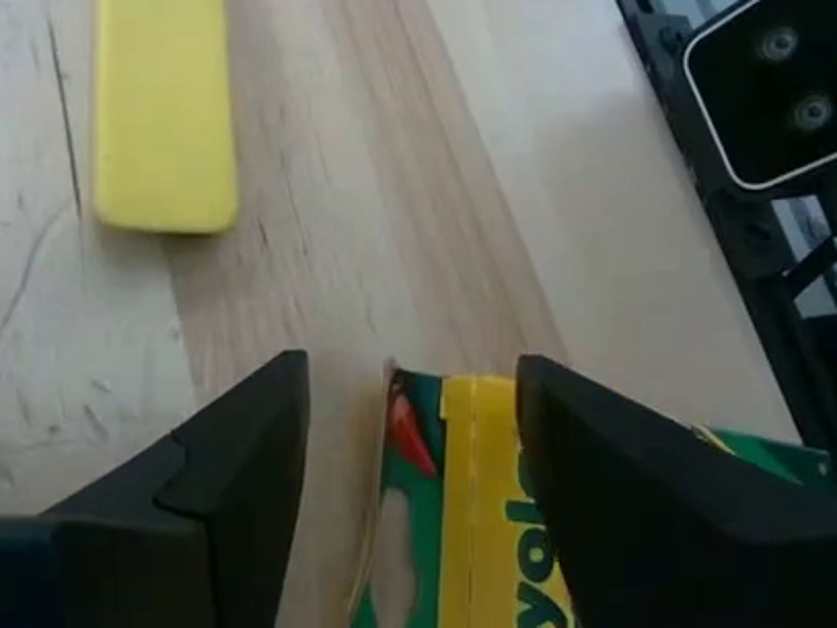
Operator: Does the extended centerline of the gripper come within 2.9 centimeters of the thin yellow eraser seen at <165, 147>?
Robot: no
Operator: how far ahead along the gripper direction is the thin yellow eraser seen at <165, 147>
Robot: 0.8 centimeters from the fingertips.
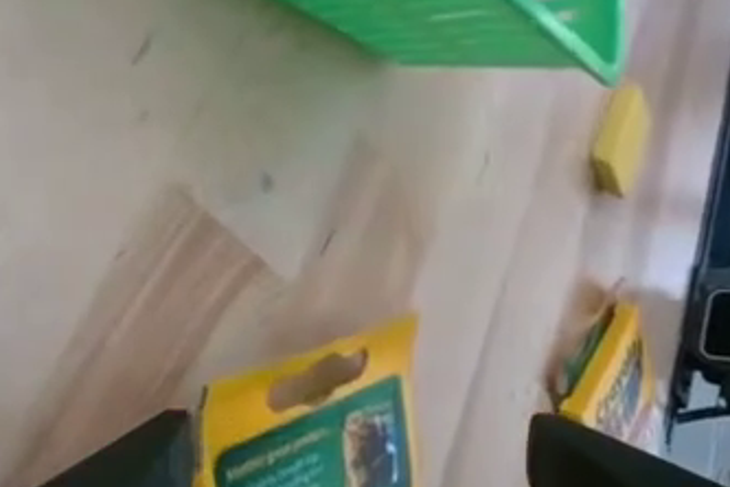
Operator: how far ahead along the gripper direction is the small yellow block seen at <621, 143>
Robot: 22.0 centimeters from the fingertips.
